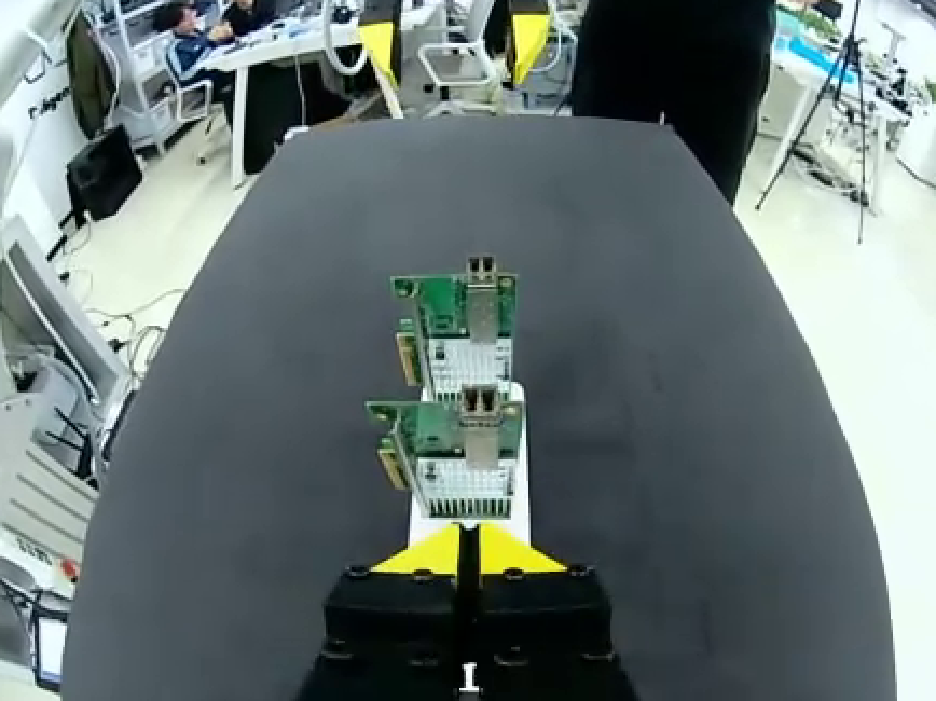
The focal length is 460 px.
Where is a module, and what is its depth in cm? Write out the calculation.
Pixel: (456, 335)
Edge pixels: (396, 334), (515, 326)
Size in the image = sqrt((515 - 396)^2 + (334 - 326)^2) = 119 px
Physical size: about 6.7 cm
Depth = focal length * physical size / size in the image = 460 * 6.7 / 119 = 25.9 cm
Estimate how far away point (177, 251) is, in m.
1.843
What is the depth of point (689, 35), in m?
0.640
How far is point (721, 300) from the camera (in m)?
0.410
